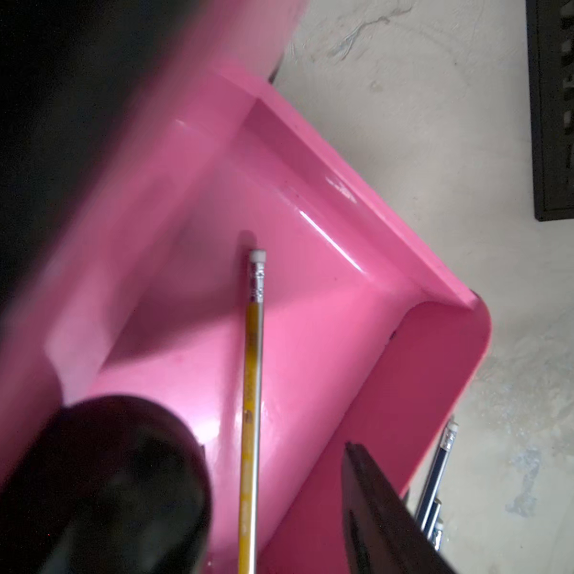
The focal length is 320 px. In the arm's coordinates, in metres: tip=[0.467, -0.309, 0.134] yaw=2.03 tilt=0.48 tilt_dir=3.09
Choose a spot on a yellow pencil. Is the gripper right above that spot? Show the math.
Yellow pencil: pixel (257, 256)
Where the gripper would land: (261, 416)
Error right in the image ≈ 0.000 m
Error up in the image ≈ 0.057 m
Image right, in the arm's axes = (cos(yaw), sin(yaw)) = (cos(2.03), sin(2.03)) = (-0.443, 0.896)
Image up, in the arm's axes = (-sin(yaw), cos(yaw)) = (-0.896, -0.443)
Move = error right × image right + error up × image up = 0.000 × (-0.443, 0.896) + 0.057 × (-0.896, -0.443) = (-0.051, -0.025) m
Goal = tip + move = (0.467, -0.309) + (-0.051, -0.025) = (0.416, -0.334) m
Distance to move = √((-0.051)² + (-0.025)²) = 0.057 m
Lined up (within 0.02 m)? 0.057 ≥ 0.02, so no
